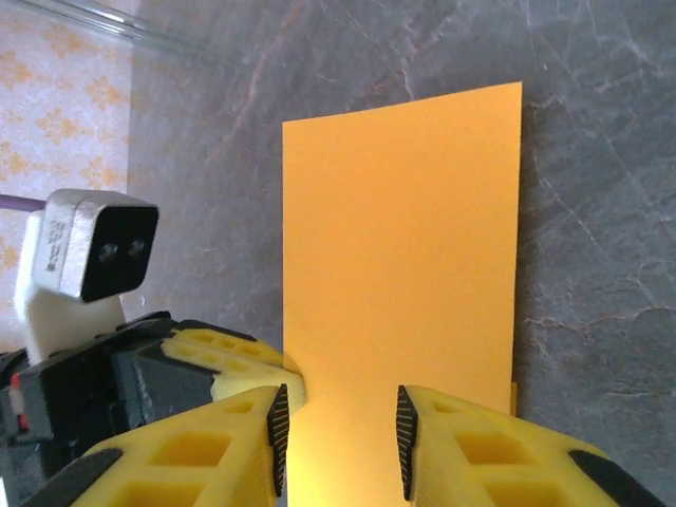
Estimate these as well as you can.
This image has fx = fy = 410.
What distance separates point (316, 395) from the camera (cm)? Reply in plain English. The distance between the lens and point (316, 395) is 17.5 cm.
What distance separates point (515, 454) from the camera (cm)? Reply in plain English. The distance between the lens and point (515, 454) is 6.7 cm.
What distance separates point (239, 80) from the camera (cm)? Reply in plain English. The distance between the lens and point (239, 80) is 31.8 cm.
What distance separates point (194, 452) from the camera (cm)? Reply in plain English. The distance between the lens and point (194, 452) is 7.3 cm.
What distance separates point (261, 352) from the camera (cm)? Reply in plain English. The distance between the lens and point (261, 352) is 19.4 cm.
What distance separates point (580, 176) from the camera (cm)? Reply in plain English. The distance between the lens and point (580, 176) is 12.0 cm.
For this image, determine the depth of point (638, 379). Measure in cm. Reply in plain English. From the viewpoint of this photo, point (638, 379) is 10.7 cm away.
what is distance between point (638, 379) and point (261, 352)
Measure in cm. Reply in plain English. A string stretched from point (638, 379) to point (261, 352) would measure 14.5 cm.
